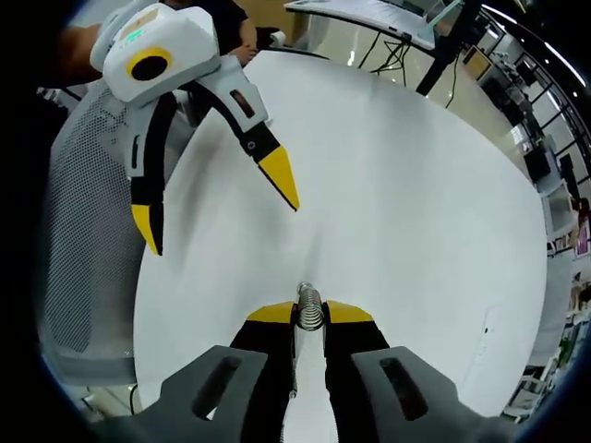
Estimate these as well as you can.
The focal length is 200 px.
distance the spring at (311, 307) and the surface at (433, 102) 50.6 centimeters
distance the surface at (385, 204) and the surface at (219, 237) 20.9 centimeters
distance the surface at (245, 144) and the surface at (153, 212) 9.4 centimeters
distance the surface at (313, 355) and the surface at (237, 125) 23.4 centimeters
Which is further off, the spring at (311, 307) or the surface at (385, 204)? the surface at (385, 204)
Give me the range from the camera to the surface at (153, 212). 12.6 centimeters
